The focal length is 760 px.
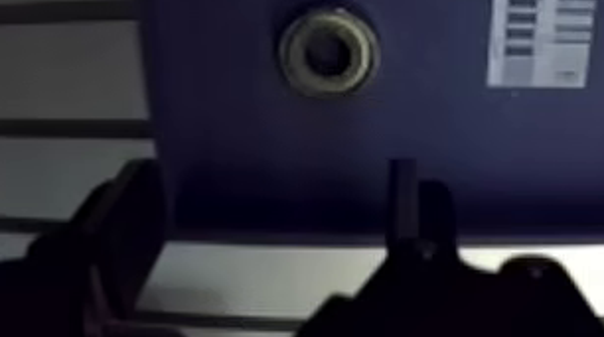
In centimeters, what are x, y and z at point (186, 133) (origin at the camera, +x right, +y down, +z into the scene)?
(-4.3, -1.3, 28.1)

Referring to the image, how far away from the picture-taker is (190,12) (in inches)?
10.29

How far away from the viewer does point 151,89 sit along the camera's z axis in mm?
252

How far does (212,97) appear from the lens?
0.277 m

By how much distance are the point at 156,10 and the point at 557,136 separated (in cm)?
15.2

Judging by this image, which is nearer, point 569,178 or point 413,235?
point 413,235

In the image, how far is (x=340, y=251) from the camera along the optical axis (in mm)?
316

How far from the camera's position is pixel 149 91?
252 millimetres

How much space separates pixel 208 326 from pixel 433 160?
139mm

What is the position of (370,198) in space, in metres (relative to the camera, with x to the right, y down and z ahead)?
(0.026, 0.011, 0.291)

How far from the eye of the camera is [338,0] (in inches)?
9.89

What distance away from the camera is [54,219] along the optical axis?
33.2 centimetres

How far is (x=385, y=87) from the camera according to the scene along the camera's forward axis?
10.54 inches

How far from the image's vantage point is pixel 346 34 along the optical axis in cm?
24.7

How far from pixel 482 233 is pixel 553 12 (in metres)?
0.093

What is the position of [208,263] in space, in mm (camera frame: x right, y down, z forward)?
(-41, 41, 327)

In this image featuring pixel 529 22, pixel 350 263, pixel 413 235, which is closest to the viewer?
pixel 413 235

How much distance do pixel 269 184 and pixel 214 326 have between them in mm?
92

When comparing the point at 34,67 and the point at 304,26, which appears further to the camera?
the point at 34,67

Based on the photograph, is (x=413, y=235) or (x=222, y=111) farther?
(x=222, y=111)

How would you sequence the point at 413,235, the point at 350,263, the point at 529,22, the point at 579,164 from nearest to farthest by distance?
the point at 413,235, the point at 529,22, the point at 579,164, the point at 350,263

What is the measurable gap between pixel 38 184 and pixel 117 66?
0.072 meters

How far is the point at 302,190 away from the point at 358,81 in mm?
57
